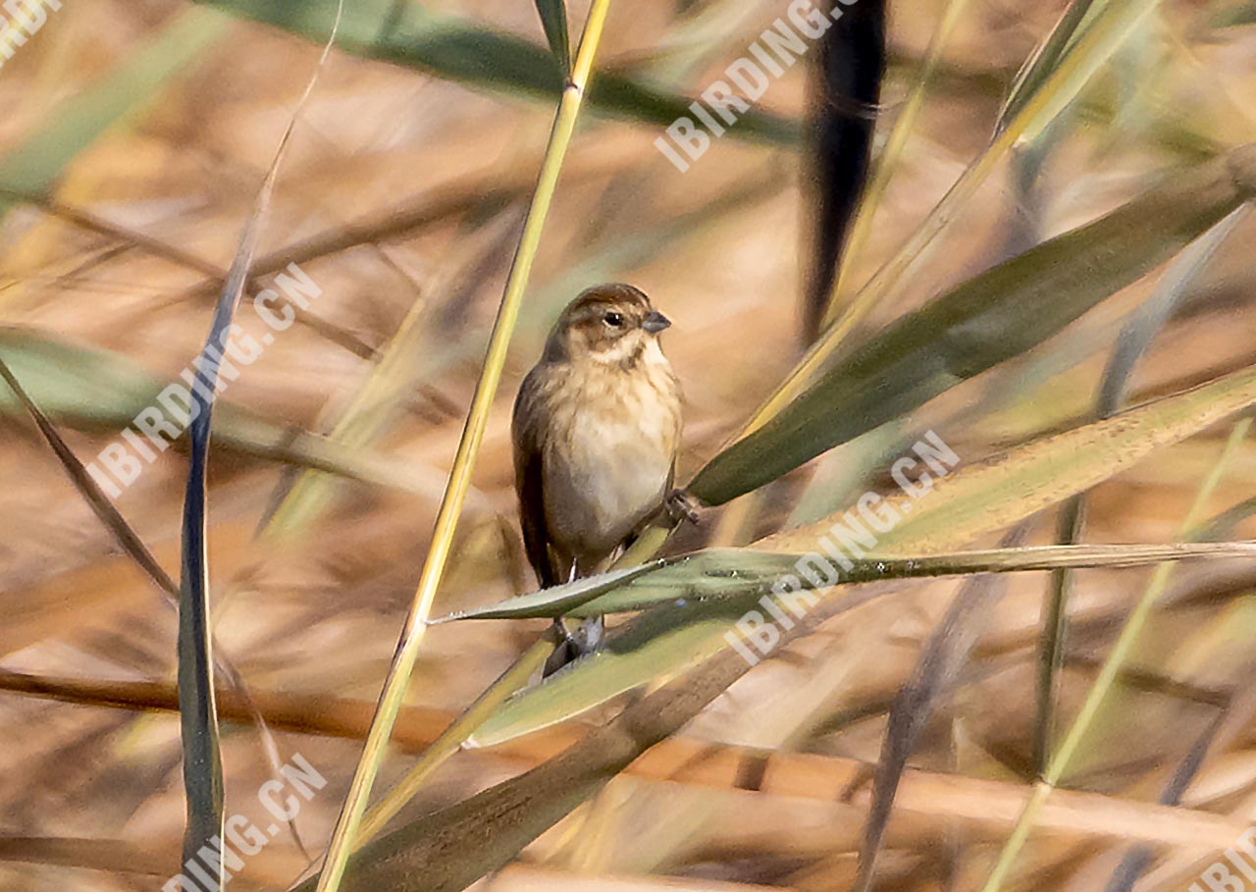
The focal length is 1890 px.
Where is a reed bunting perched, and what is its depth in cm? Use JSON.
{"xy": [596, 435], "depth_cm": 57.2}
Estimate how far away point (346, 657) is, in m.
0.588
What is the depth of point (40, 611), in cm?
54.3
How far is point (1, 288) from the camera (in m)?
0.543
